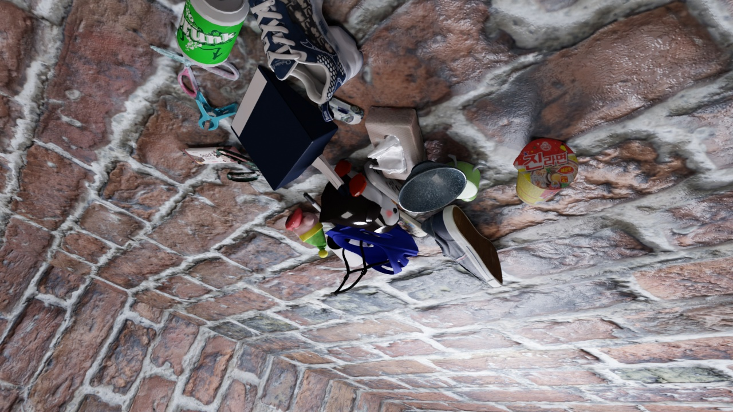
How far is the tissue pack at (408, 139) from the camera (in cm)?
101.3
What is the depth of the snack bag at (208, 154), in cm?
122.5
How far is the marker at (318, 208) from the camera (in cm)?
135.4
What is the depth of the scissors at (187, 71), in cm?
98.7
